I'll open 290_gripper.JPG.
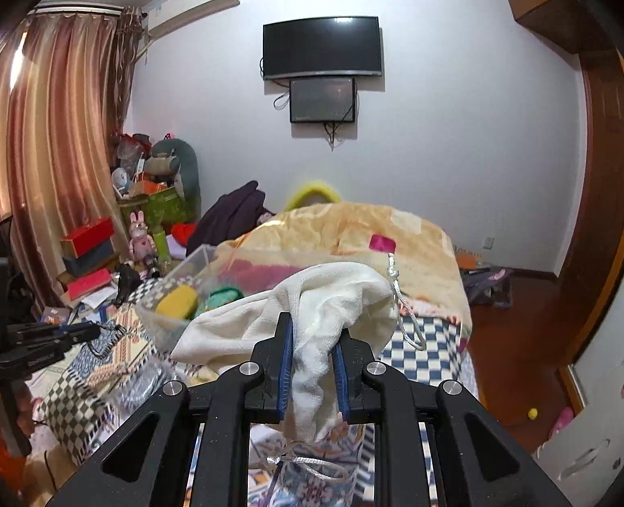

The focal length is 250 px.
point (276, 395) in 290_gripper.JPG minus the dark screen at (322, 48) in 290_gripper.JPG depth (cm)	-105.5
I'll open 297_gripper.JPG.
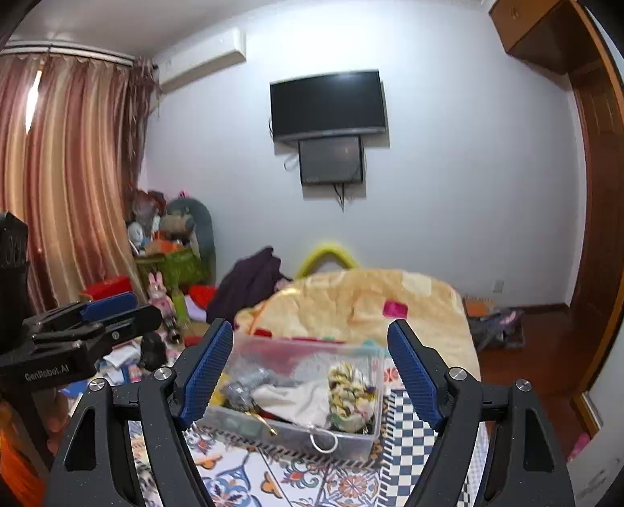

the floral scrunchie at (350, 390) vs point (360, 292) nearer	floral scrunchie at (350, 390)
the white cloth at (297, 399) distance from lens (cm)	26.3
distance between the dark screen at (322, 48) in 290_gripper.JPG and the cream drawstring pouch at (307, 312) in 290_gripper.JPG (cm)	161.5
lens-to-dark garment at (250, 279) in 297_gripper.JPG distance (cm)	102.3
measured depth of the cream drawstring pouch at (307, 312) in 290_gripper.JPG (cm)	10.8
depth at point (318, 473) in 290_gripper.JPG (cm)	15.0
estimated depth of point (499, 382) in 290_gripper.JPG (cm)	79.5
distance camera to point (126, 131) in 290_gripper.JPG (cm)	156.6
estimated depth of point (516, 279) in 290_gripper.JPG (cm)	149.5
